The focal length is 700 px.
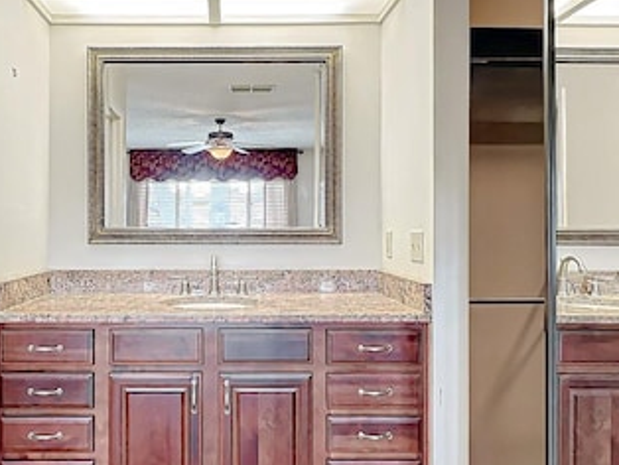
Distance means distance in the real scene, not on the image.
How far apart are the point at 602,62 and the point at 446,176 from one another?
0.74m

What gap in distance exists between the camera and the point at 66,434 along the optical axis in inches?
97.4

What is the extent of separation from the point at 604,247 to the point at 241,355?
1.40 m

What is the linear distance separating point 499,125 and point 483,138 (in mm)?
84

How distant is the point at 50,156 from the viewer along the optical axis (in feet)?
10.3

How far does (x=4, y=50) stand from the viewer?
2.49 metres

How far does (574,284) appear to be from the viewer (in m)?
2.68

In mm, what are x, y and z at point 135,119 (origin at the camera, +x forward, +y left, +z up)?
(3203, 818, 529)

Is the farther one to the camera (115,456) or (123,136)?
(123,136)

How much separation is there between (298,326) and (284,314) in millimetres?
69

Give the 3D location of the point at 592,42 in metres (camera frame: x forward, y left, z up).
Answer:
(2.71, -1.02, 0.69)

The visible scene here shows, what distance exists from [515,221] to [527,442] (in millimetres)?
862

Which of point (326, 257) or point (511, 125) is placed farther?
point (326, 257)

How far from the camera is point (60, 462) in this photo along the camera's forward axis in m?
2.47

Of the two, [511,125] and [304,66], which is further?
[304,66]

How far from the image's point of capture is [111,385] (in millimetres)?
2506

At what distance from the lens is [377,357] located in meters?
2.62

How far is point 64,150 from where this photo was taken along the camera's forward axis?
3.18m

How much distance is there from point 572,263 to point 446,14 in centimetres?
100

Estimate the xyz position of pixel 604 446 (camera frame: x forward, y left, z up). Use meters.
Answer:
(2.57, -1.01, -0.74)

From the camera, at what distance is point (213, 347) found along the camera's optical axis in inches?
101
